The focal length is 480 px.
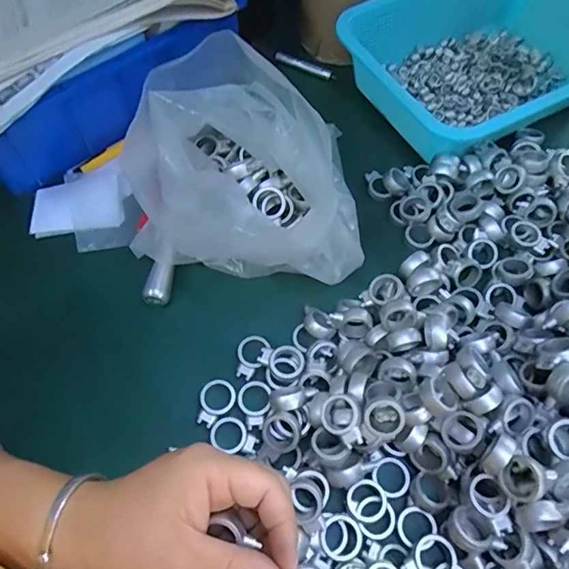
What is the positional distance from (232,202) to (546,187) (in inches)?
10.97

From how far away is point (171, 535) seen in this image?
0.22 meters

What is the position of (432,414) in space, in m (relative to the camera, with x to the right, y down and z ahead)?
(0.097, 0.085, 0.313)

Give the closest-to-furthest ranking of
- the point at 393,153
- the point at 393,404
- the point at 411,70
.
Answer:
1. the point at 393,404
2. the point at 393,153
3. the point at 411,70

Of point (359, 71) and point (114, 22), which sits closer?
point (114, 22)

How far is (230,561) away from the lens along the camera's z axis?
8.91 inches

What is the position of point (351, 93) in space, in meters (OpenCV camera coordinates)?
(0.069, -0.199, 0.498)

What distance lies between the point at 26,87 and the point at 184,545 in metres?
0.34

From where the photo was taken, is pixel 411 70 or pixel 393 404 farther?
pixel 411 70

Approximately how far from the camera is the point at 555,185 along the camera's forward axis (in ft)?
1.38

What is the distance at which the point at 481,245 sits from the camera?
40.9 centimetres

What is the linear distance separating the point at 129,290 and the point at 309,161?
7.39 inches

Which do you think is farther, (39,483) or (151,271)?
(151,271)

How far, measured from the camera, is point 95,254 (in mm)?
413

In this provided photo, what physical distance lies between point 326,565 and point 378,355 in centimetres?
14.1

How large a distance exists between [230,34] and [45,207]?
223 millimetres

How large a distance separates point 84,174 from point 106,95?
0.258 feet

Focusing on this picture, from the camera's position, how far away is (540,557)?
0.29 m

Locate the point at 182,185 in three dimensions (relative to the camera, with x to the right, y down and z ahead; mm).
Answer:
(-75, -72, 351)

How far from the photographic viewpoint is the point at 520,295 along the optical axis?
396 mm

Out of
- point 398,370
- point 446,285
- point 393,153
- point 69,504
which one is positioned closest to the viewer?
point 69,504

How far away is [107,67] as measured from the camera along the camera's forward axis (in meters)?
0.42

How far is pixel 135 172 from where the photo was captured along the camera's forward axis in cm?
35.7
